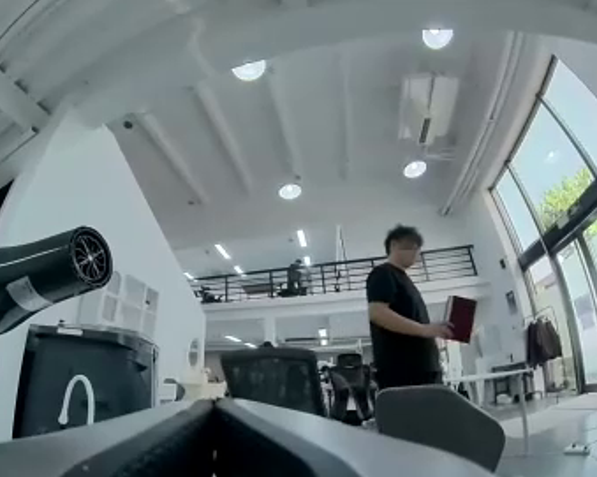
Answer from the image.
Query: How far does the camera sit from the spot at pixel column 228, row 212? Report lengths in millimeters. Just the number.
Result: 6901
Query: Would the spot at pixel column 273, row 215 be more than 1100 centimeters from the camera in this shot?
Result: no
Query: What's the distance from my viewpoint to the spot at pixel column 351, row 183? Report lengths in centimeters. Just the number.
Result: 689.7
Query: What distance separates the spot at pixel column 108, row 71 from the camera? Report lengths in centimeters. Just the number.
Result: 127.6
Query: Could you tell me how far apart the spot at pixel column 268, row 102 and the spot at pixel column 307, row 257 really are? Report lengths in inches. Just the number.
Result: 151.9
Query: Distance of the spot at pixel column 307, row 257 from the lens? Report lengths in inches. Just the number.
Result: 279.6
